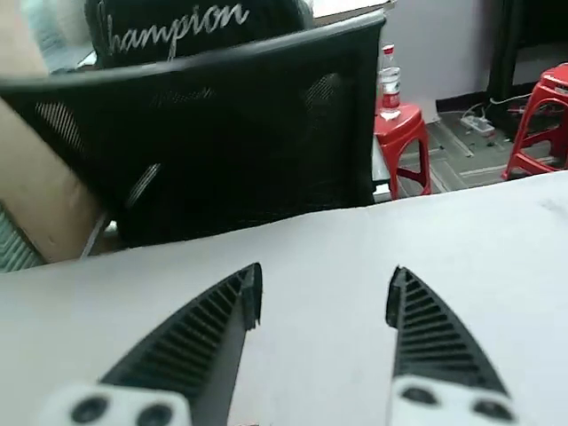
(1) Is the point at (314, 256) nearer to the camera than the point at (41, 228), or the other way round?
Solution: point at (314, 256)
(2) How far back from the lens is the point at (124, 387) in inches?
Solution: 3.0
(3) Can you see whether the point at (490, 272) or the point at (130, 287) is farther from the camera?
Solution: point at (130, 287)
(4) I'm wondering how far the point at (124, 387) is from the point at (485, 119). Use inches.
Solution: 80.5
(5) Find the distance between the point at (51, 169) and the camera. Use inches.
Solution: 30.8
(6) please estimate depth for the point at (485, 119)
Use inches.
Solution: 72.5
